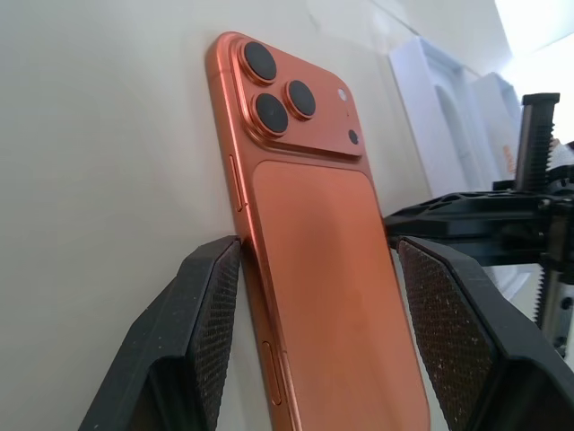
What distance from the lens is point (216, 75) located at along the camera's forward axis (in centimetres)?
11.5

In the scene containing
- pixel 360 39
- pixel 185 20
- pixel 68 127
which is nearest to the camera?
pixel 68 127

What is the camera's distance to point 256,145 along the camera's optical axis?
0.373 ft

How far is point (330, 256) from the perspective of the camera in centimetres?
12.4

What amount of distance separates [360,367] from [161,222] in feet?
0.258

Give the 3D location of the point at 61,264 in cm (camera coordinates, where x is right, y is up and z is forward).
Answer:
(-5.0, -1.0, 7.7)

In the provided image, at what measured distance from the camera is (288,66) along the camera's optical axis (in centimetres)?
13.3

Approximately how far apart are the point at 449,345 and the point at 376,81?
7.56 inches

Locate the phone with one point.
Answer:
[332,297]

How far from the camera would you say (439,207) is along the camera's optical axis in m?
0.159

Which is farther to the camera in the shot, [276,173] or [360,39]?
[360,39]

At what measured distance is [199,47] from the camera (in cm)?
12.0

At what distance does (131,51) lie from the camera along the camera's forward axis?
0.101 meters

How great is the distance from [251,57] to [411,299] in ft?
0.302

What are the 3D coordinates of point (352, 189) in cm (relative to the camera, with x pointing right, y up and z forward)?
(2.7, 1.2, 15.0)

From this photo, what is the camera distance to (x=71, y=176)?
83 mm

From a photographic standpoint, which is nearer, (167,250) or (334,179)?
(167,250)
